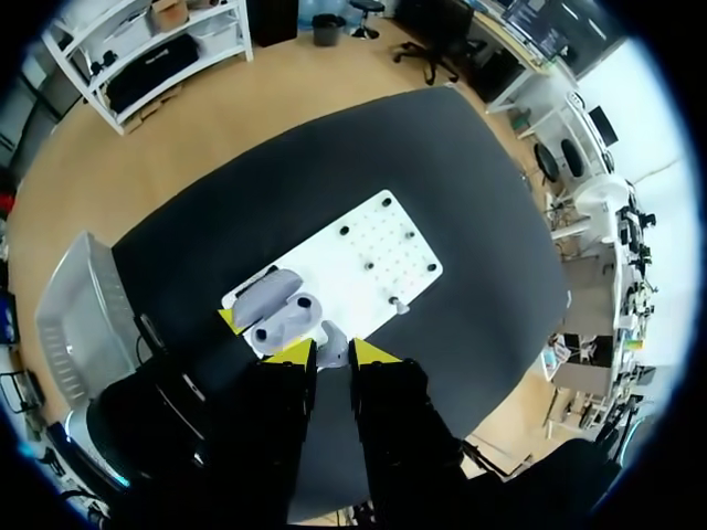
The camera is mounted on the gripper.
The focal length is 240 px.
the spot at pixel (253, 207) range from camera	32.3 centimetres
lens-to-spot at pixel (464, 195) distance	38.2 centimetres
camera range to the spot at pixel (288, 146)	34.5 centimetres
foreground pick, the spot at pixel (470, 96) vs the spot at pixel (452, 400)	The spot at pixel (452, 400)
